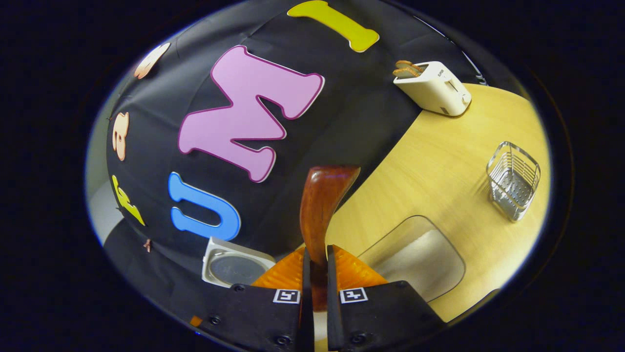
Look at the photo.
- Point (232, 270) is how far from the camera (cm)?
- 35.0 cm
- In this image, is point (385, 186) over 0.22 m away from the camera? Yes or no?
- yes
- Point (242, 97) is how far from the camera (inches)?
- 11.7 in
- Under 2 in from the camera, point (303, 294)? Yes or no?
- no
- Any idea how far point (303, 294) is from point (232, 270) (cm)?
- 44.0 cm
